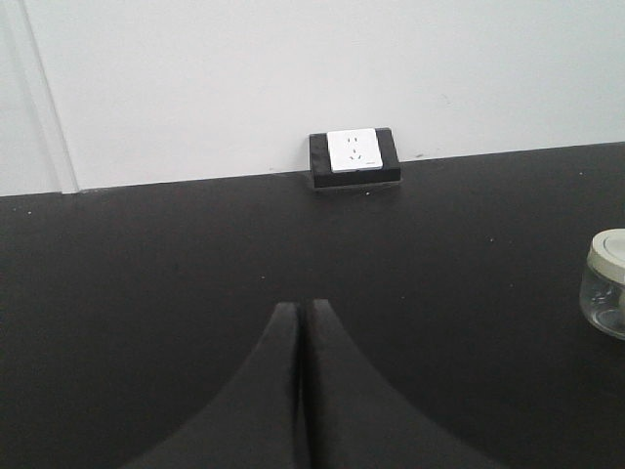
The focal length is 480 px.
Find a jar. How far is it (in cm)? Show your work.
Pixel: (602, 293)
Opposite edges: (602, 232), (602, 330)
Apparent span = 330 - 232 = 98 px
True span ~ 8.9 cm
Distance from the camera = focal length * true span / apparent span = 480 * 8.9 / 98 = 43.6 cm
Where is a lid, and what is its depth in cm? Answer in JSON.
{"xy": [606, 256], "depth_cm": 41.5}
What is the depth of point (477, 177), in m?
0.797
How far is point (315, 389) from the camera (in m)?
0.091
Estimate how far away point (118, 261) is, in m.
0.629
